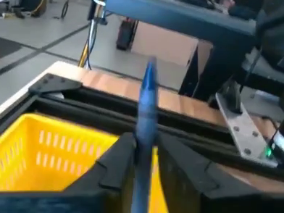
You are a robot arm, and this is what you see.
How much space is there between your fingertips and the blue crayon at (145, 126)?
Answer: about 0.4 in
